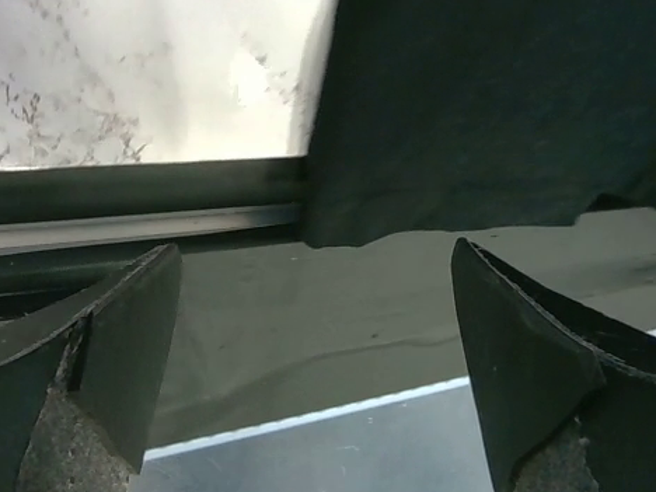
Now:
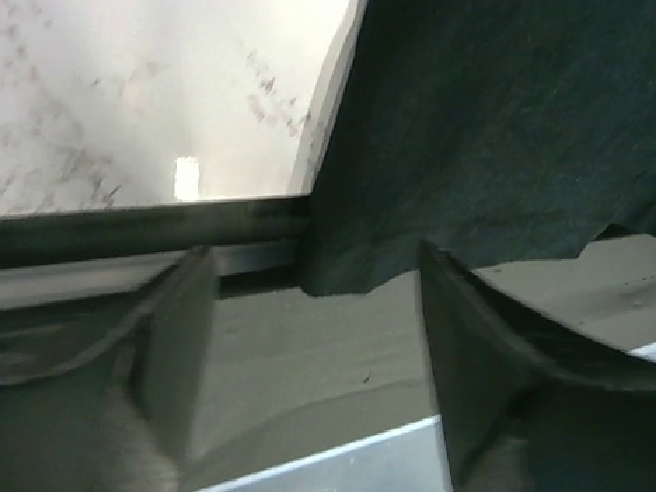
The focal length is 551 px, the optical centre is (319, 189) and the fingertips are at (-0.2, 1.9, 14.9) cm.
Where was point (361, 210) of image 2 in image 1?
[351, 170]
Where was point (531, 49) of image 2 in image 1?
[492, 26]
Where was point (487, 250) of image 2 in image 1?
[477, 214]
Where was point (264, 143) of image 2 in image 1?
[261, 110]
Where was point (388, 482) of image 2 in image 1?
[411, 448]
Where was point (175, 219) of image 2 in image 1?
[194, 177]
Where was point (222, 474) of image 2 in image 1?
[246, 417]
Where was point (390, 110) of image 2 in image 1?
[368, 80]
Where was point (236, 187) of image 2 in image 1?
[241, 147]
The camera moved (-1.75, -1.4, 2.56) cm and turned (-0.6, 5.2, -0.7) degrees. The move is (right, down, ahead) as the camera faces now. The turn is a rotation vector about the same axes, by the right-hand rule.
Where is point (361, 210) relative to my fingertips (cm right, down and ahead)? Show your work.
In image 1: (351, 170)
Lens distortion: small
Corrected for the turn = (351, 170) rotated by (0.6, -5.2, 0.7) degrees = (301, 164)
Disparity in x = 301 − 361 = -60 px
Pixels from centre = 301 − 319 = -18 px
Depth = (focal length × move right − pixels from centre × move ahead) ÷ disparity = (551 × (-1.75) − (-18) × 2.56) ÷ (-60) = (-964.25 − (-46.08)) ÷ (-60) = -918.17 ÷ (-60) = 15.3 cm
Right of the camera = (x − centre x) × depth ÷ focal length = (361 − 319) × 15.3 ÷ 551 = 1.2 cm
Down from the camera = (y − centre y) × depth ÷ focal length = (210 − 189) × 15.3 ÷ 551 = 0.6 cm
From the fingertips = (right, down, depth) − fingertips = (1.2, 0.6, 15.3) − (-0.2, 1.9, 14.9) = (1.4, -1.3, 0.4) cm
Between the fingers? maybe
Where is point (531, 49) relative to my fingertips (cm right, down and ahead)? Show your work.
In image 1: (492, 26)
Lens distortion: small
Corrected for the turn = (492, 26) rotated by (0.6, -5.2, 0.7) degrees = (441, 25)
Disparity in x = 441 − 531 = -90 px
Pixels from centre = 441 − 319 = 122 px
Depth = (focal length × move right − pixels from centre × move ahead) ÷ disparity = (551 × (-1.75) − 122 × 2.56) ÷ (-90) = (-964.25 − 312.32) ÷ (-90) = -1276.57 ÷ (-90) = 14.2 cm
Right of the camera = (x − centre x) × depth ÷ focal length = (531 − 319) × 14.2 ÷ 551 = 5.5 cm
Down from the camera = (y − centre y) × depth ÷ focal length = (49 − 189) × 14.2 ÷ 551 = -3.6 cm
From the fingertips = (right, down, depth) − fingertips = (5.5, -3.6, 14.2) − (-0.2, 1.9, 14.9) = (5.7, -5.5, -0.7) cm
Between the fingers? no
